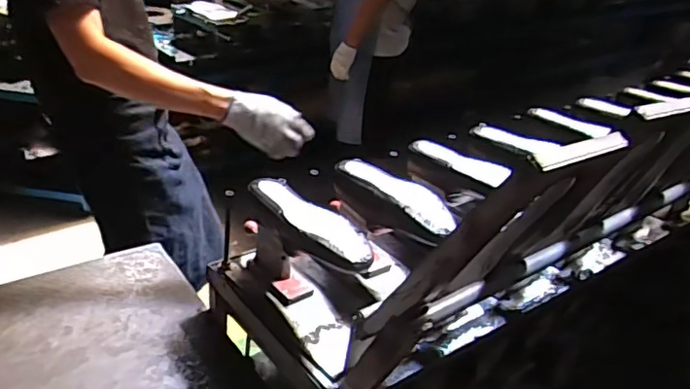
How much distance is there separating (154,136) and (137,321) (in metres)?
0.454

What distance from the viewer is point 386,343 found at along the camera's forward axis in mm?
688

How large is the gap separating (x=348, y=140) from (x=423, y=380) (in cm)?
168.4

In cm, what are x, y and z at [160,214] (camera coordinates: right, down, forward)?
(-46.2, 5.0, 140.0)

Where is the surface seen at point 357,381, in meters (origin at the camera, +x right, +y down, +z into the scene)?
(0.015, 0.248, 0.747)

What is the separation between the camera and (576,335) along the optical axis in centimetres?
137.4

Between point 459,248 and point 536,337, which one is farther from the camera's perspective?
point 536,337

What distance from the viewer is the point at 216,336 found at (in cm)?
105.5

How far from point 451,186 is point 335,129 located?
1.541 m

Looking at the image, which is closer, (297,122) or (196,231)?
(297,122)

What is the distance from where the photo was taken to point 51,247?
2315 mm

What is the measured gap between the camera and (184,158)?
147.4 cm

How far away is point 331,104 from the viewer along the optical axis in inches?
104.56

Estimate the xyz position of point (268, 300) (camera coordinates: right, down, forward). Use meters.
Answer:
(-0.137, 0.188, 1.001)

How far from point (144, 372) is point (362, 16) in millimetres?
1751

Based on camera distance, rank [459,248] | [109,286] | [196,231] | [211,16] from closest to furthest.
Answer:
[459,248], [109,286], [196,231], [211,16]

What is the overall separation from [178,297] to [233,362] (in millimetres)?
207

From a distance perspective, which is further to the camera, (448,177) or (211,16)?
(211,16)

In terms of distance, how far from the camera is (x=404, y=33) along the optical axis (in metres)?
2.548

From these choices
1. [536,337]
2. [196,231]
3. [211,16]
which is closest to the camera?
[536,337]

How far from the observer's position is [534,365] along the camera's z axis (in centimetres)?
133.9

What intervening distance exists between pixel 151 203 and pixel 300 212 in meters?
0.586

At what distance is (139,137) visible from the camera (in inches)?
49.72
